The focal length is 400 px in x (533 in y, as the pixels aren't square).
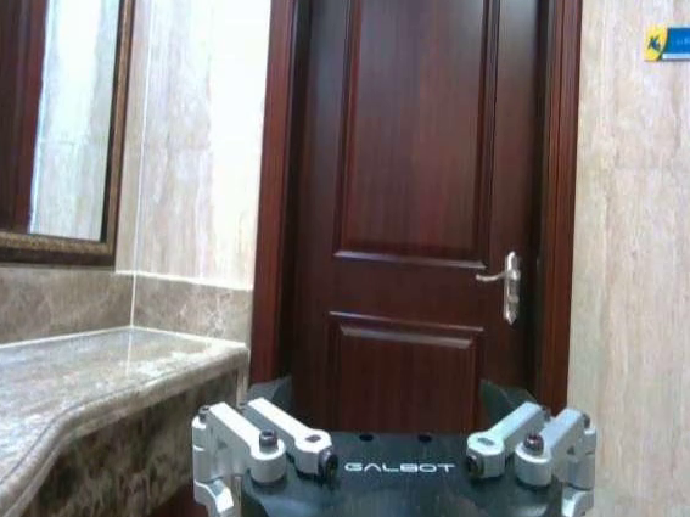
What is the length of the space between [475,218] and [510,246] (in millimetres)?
114

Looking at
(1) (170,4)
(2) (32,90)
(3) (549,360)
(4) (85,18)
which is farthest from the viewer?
(1) (170,4)

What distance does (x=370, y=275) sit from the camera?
1169 millimetres

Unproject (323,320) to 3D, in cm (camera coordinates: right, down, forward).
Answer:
(-6.2, 13.8, 118.8)

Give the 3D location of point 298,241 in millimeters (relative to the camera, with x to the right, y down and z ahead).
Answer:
(-137, -39, 1212)

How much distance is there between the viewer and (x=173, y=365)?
2.792 feet

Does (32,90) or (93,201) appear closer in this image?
(32,90)

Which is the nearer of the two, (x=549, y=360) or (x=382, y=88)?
(x=549, y=360)

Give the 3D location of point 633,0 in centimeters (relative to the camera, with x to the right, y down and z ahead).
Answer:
(74.9, -50.2, 97.9)

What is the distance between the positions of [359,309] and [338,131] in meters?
0.409

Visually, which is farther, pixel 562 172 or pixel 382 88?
pixel 382 88

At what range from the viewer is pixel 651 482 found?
90.6 centimetres

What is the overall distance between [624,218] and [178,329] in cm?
121.3

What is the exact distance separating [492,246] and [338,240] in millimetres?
445

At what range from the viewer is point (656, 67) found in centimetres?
95.7

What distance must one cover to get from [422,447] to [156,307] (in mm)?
1178

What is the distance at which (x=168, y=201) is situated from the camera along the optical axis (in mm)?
1202

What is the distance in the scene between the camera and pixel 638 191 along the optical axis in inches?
37.33

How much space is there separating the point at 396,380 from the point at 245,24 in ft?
2.963

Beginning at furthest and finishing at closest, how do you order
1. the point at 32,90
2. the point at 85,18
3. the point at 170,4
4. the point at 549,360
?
the point at 170,4 → the point at 85,18 → the point at 549,360 → the point at 32,90

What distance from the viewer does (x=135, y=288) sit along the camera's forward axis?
1.184 meters

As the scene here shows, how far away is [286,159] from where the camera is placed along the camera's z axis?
3.689 feet

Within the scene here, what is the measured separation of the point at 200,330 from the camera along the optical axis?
1139 millimetres
